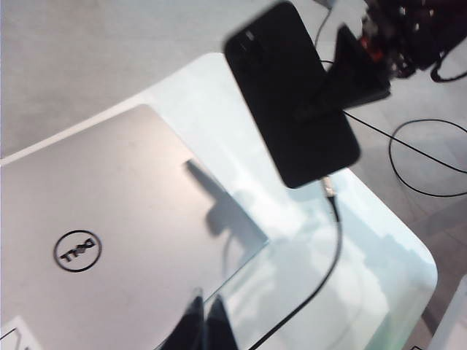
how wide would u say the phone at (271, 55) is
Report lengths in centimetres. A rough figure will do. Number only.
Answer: 7
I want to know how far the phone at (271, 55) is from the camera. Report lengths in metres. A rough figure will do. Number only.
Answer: 0.31
